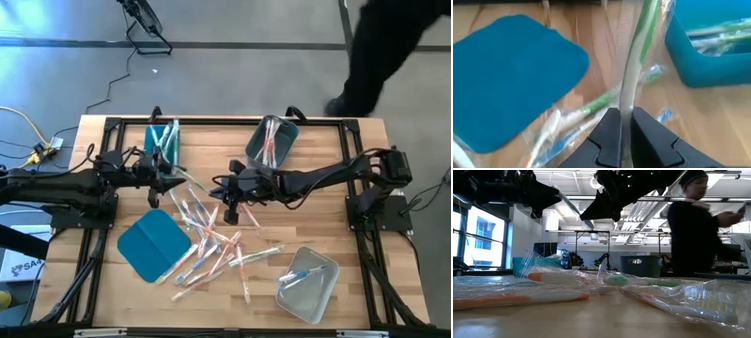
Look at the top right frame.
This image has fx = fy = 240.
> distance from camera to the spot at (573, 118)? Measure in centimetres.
28.0cm
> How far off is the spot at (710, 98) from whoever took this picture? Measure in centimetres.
32.1cm
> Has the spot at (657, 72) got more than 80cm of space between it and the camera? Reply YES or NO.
NO
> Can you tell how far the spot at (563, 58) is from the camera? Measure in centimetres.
35.6cm
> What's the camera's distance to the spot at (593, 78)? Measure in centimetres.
33.6cm
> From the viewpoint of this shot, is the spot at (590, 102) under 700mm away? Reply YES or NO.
YES
